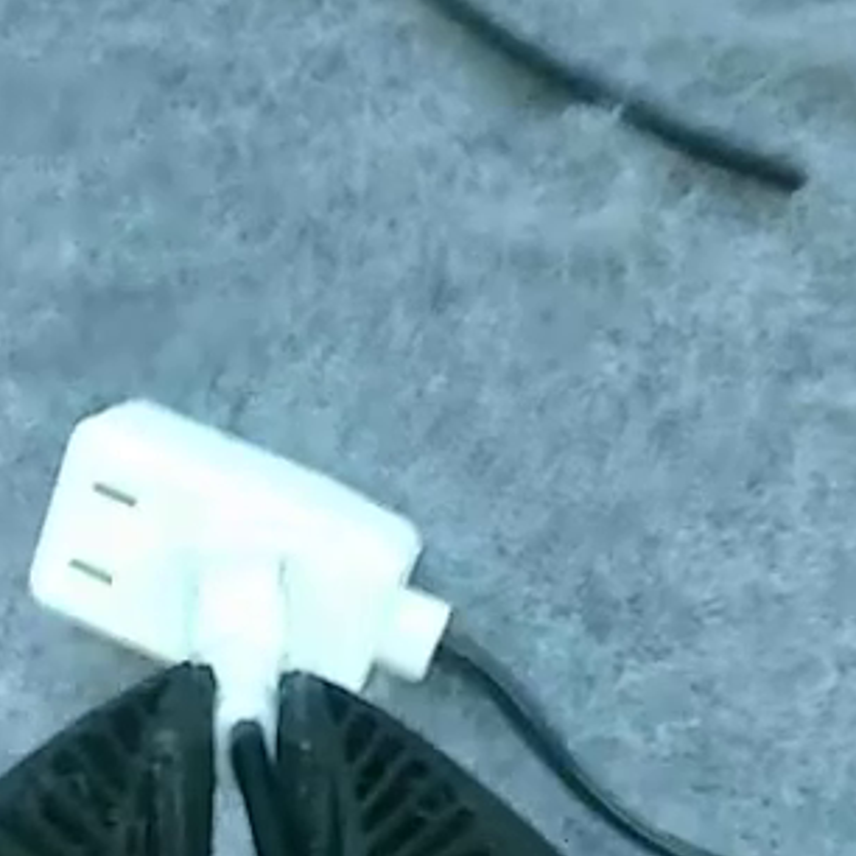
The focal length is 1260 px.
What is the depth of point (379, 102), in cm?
17.1
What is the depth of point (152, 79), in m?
0.180
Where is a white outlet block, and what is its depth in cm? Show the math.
Pixel: (138, 527)
Edge pixels: (58, 489), (433, 650)
Size in the image = √((433 − 58)² + (650 − 489)²) = 408 px
Actual size ≈ 5.7 cm
Depth = focal length × actual size / size in the image = 1260 × 5.7 / 408 = 17.6 cm
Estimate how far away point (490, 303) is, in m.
0.172
